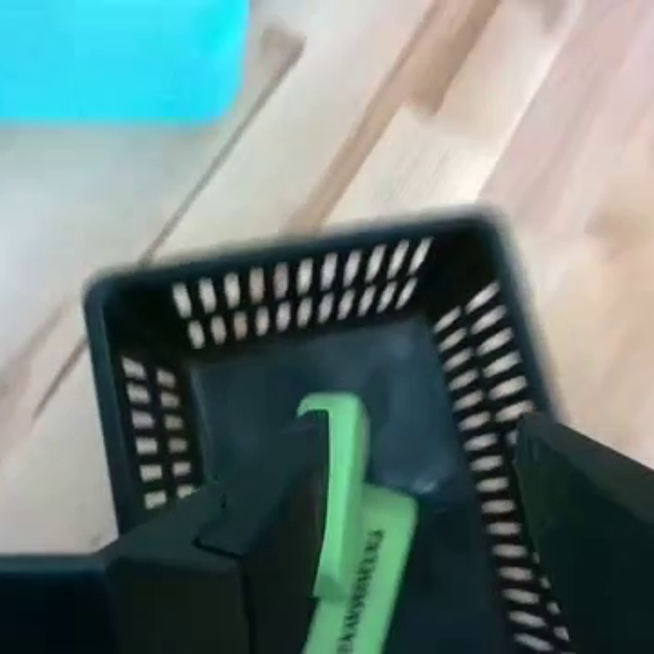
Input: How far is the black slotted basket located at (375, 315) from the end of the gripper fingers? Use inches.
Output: 3.8 in away.
